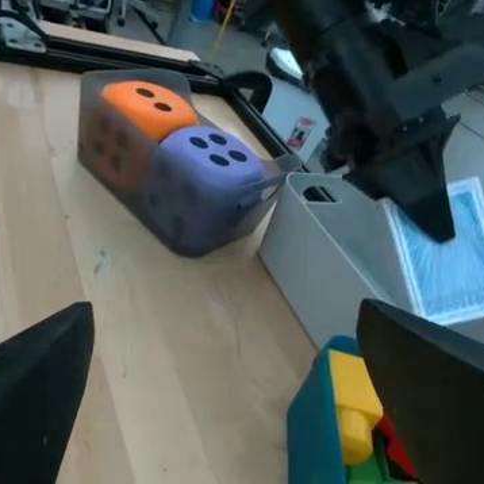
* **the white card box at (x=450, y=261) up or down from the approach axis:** down
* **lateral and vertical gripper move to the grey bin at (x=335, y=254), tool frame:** right by 10.3 cm, then down by 6.6 cm
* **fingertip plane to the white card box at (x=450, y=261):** 17.1 cm
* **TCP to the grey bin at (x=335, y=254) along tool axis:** 20.4 cm
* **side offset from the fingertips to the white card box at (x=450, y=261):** right by 16.8 cm
